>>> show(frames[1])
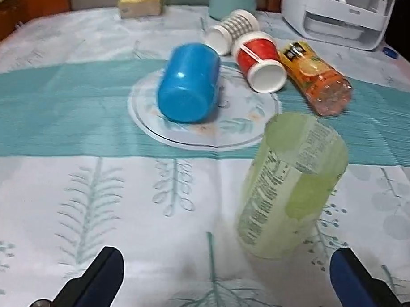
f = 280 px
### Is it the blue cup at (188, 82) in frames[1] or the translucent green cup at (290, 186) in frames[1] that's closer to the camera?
The translucent green cup is in front.

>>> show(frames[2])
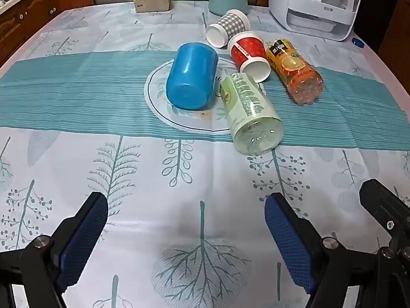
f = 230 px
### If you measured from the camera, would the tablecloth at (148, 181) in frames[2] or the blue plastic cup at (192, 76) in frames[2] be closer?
The tablecloth is closer to the camera.

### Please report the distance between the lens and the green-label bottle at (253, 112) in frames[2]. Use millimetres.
That's 250 mm.

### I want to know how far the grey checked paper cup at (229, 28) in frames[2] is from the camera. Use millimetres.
Its depth is about 427 mm.

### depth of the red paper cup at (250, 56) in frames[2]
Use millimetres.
351 mm.

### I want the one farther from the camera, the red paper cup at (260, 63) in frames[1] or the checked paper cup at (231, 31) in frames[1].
That would be the checked paper cup.

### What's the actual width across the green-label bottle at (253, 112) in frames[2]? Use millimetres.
60 mm, roughly.

